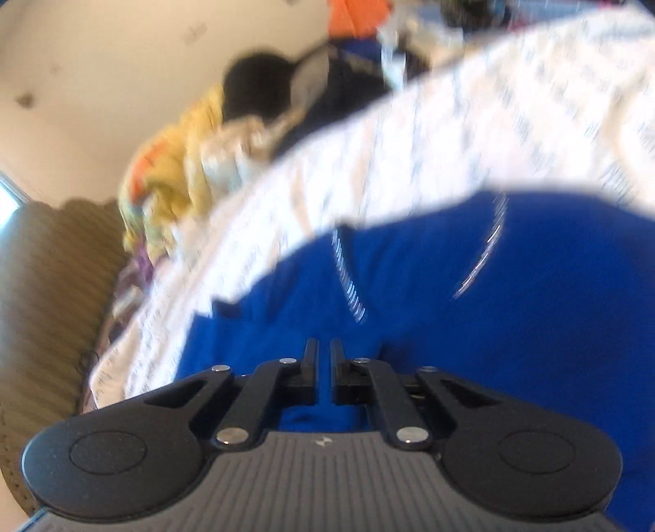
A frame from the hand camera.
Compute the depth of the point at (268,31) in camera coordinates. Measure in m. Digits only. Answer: 1.467
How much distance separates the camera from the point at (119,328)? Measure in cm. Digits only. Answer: 85.8
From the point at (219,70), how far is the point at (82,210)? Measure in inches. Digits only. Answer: 48.3
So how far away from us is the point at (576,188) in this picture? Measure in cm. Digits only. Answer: 17.1
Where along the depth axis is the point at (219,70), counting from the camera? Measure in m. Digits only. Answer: 1.570
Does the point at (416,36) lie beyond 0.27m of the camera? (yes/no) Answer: Yes.
